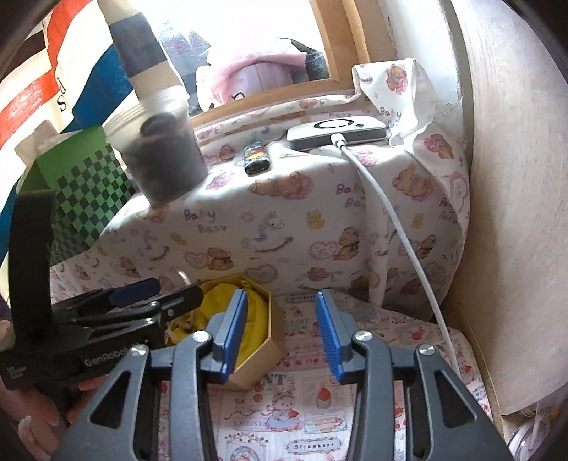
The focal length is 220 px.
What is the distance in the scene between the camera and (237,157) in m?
0.24

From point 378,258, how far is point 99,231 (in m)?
0.32

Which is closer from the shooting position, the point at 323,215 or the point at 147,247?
the point at 323,215

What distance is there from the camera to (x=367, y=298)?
24.3cm

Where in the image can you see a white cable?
(339,140)

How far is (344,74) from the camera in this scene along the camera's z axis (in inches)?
8.92

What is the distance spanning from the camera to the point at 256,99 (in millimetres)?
257

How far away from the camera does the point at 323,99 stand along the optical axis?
0.22 m

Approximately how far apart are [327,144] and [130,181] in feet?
0.95

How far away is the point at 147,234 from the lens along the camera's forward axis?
0.20 meters

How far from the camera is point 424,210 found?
175mm

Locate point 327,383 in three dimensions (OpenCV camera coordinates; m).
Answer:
(0.040, 0.129, 0.161)

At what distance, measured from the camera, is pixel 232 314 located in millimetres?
94

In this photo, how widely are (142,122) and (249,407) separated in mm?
268

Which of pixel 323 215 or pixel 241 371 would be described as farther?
pixel 323 215

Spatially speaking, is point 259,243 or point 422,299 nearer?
point 259,243

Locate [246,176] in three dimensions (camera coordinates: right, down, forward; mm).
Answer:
(-31, -53, 177)

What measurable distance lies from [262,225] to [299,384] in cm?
14.7
